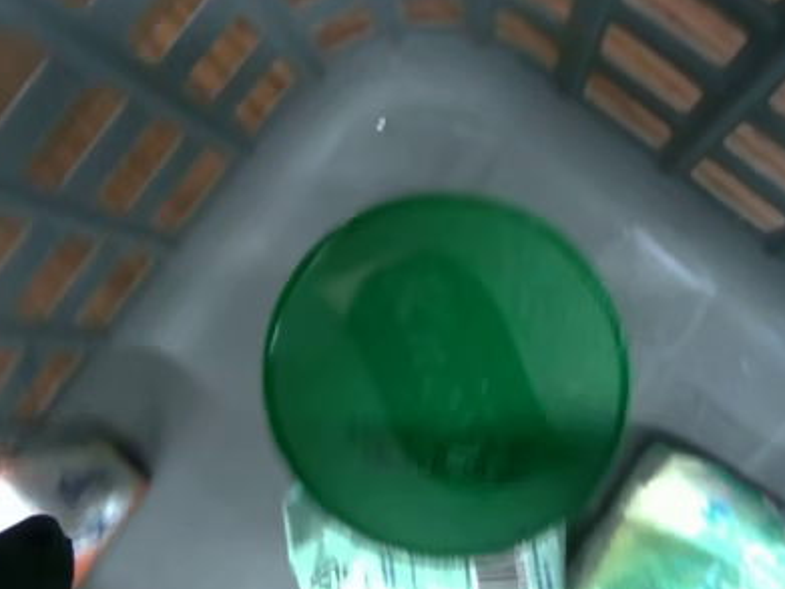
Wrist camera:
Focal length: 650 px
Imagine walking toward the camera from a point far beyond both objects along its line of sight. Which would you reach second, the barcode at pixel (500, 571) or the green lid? The green lid.
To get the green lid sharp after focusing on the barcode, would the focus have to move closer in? Yes.
